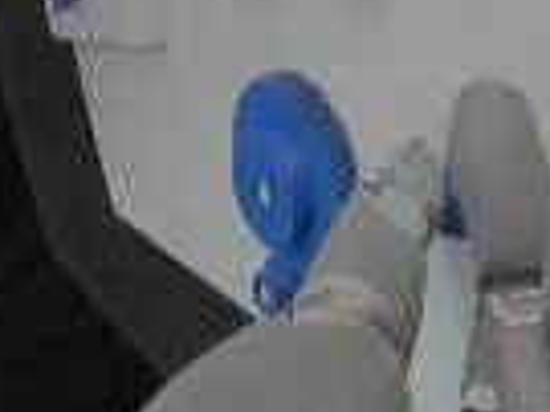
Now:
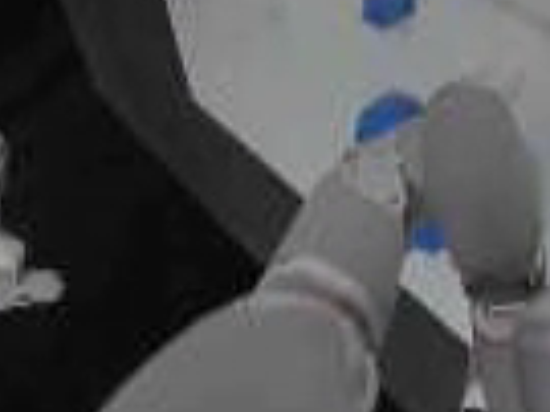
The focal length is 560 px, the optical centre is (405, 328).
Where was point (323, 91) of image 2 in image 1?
[211, 124]
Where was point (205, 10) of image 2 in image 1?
[111, 84]
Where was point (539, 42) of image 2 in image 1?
out of view
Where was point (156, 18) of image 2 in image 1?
[80, 125]
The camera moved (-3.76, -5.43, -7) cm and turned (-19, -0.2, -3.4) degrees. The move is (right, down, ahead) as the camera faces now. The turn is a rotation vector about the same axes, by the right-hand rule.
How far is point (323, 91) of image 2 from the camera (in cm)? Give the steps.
Match in image 1: (211, 124)
Lens distortion: too large to triangulate
Depth by eye ≈ 26.4 cm
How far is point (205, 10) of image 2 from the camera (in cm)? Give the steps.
Match in image 1: (111, 84)
Lens distortion: too large to triangulate
Depth by eye ≈ 29.5 cm
